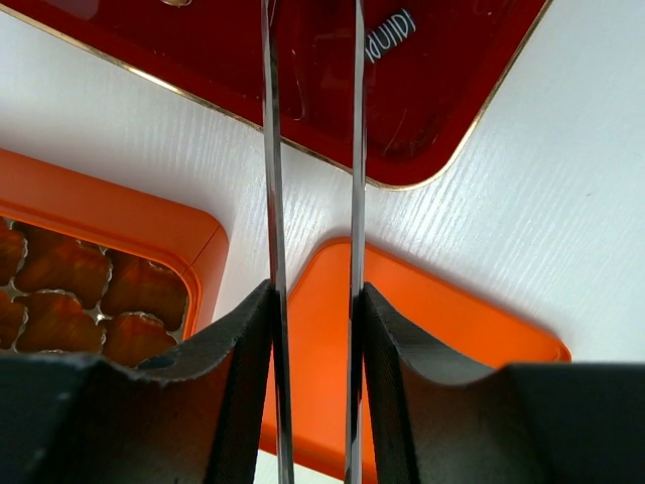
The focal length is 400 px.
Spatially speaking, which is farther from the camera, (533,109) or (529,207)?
(529,207)

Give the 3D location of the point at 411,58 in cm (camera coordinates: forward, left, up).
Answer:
(18.9, -4.2, 8.8)

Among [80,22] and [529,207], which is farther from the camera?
[529,207]

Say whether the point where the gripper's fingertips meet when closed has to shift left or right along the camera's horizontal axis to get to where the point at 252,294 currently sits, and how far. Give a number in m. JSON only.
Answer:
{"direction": "left", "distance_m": 0.020}

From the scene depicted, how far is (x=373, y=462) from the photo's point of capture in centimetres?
9.0

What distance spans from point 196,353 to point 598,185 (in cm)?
22.6

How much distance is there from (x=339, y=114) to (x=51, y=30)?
0.437 feet

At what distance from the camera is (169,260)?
0.18m

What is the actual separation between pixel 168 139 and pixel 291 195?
72 millimetres

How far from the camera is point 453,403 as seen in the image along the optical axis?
0.04 metres

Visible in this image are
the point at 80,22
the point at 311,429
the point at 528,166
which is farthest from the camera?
the point at 311,429

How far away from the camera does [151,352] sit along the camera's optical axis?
241 mm

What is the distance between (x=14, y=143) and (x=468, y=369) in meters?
0.26

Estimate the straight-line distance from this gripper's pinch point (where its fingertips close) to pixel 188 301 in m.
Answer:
0.07

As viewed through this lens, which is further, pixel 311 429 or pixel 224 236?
pixel 311 429

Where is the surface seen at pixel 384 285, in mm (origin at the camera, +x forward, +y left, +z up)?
(241, -37, -27)

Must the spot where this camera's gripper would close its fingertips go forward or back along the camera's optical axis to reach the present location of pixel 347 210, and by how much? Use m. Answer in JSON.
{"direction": "forward", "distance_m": 0.075}

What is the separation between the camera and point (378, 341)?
89mm

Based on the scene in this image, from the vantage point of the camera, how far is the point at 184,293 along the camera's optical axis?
0.738 ft

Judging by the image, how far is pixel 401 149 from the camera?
20.7 cm

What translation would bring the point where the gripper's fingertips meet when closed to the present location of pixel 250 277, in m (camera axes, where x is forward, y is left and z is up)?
(0.095, 0.043, -0.004)

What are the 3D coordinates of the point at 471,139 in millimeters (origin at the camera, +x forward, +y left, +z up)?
(205, -77, 53)

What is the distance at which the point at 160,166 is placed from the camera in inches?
8.54

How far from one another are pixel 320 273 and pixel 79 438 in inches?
8.20

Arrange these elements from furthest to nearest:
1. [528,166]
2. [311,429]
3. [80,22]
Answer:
[311,429], [528,166], [80,22]

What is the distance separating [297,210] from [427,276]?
0.09 m

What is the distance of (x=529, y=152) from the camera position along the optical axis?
0.21 m
